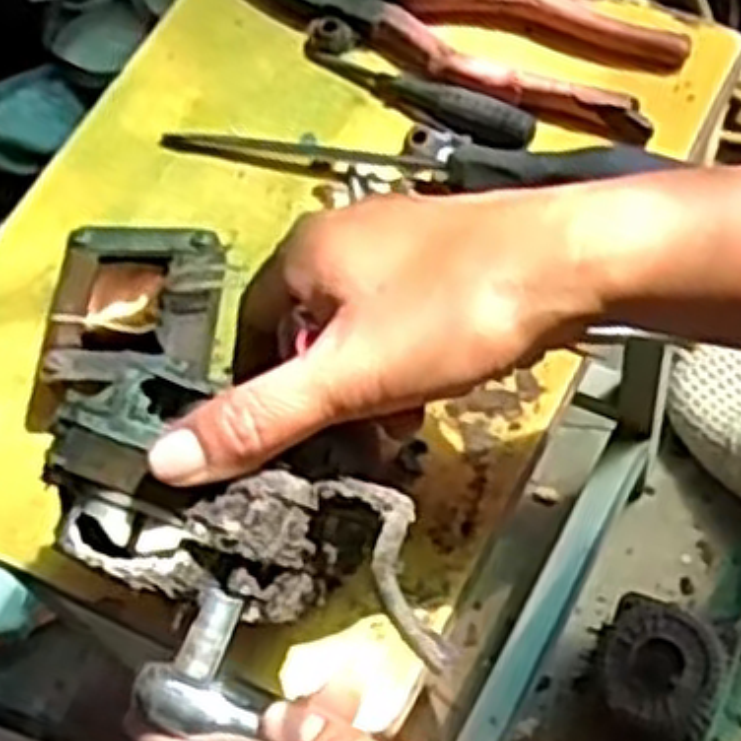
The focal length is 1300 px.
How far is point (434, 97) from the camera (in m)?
0.534
